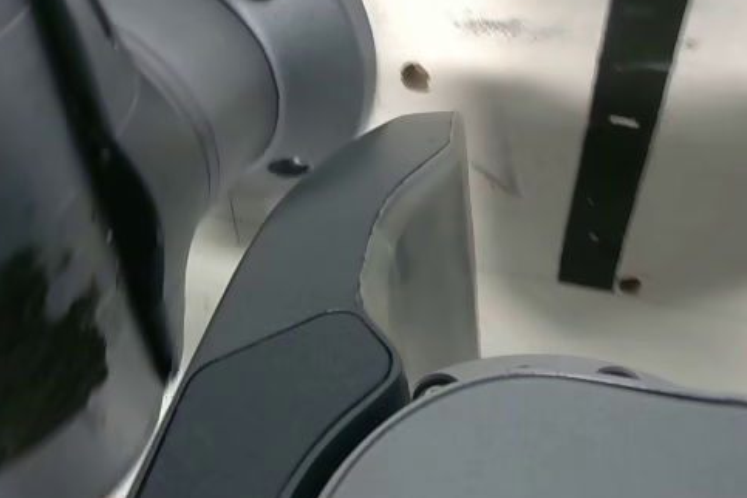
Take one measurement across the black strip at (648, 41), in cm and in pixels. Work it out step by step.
Actual span ≈ 1.9 cm
Opposite edges: (605, 33), (678, 47)
Apparent span = sqrt((678 - 605)^2 + (47 - 33)^2) = 74 px
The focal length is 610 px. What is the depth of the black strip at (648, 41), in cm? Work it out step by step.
Depth = focal length * actual span / apparent span = 610 * 1.9 / 74 = 15.7 cm
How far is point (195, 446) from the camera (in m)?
0.062
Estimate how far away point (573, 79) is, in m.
0.171
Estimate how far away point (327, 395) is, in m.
0.065
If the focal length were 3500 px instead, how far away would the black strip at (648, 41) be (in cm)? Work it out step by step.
Depth = focal length * actual span / apparent span = 3500 * 1.9 / 74 = 89.9 cm
